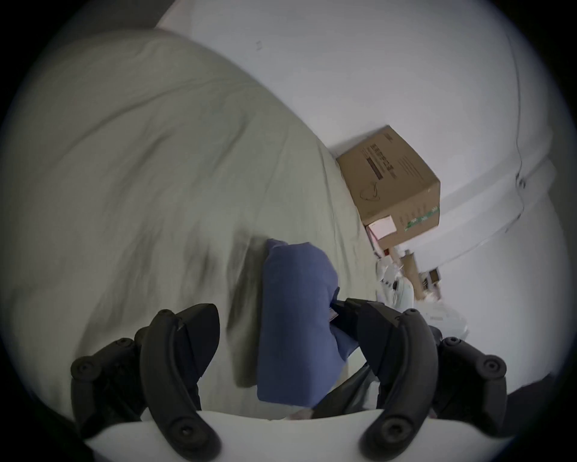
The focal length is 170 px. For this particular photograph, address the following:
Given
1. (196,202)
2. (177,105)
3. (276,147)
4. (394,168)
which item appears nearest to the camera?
(196,202)

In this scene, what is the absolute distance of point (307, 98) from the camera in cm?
81.3

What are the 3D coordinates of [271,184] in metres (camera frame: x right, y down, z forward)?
(-0.031, -0.084, 0.295)

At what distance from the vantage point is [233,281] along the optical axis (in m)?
0.16

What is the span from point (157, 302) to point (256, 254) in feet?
0.40

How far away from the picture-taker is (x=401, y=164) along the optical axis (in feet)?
2.65

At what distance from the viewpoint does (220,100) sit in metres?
0.29

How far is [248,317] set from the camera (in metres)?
0.15

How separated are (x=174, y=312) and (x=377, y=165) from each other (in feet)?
3.76

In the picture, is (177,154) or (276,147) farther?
(276,147)

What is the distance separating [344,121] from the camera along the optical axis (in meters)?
0.95

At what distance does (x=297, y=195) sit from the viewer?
35.4 centimetres

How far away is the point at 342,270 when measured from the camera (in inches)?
14.84

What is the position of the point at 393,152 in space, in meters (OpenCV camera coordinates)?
(0.657, -0.499, 0.869)

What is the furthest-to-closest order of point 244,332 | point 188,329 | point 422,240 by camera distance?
point 422,240
point 244,332
point 188,329

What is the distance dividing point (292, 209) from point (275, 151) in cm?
16.2

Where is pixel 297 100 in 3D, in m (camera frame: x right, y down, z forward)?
(0.049, -0.779, 0.816)

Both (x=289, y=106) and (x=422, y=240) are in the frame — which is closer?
(x=289, y=106)

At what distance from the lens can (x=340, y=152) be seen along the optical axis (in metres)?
1.16

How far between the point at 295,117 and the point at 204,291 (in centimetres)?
96.7

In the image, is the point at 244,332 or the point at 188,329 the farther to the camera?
the point at 244,332

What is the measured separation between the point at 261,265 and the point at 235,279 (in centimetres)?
4.2

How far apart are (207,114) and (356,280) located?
513mm
